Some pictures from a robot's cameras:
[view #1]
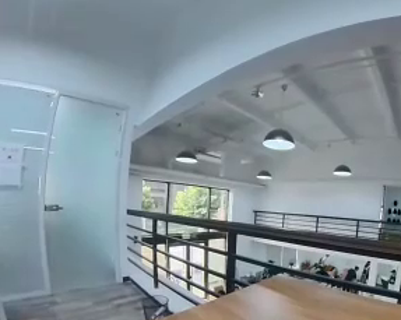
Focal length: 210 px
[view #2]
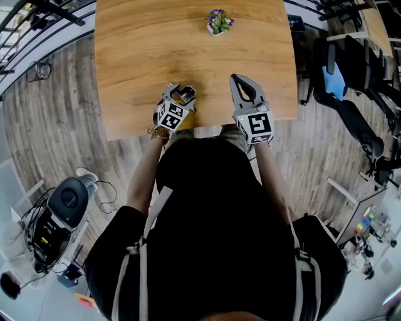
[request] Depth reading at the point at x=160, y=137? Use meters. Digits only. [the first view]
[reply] 6.07
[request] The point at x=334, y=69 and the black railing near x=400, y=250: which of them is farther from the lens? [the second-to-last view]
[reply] point at x=334, y=69
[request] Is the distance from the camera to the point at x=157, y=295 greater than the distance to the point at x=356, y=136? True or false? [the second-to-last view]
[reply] False.
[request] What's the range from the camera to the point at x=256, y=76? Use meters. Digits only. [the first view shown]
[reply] 1.70
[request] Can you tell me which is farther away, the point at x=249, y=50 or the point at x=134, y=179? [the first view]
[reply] point at x=134, y=179
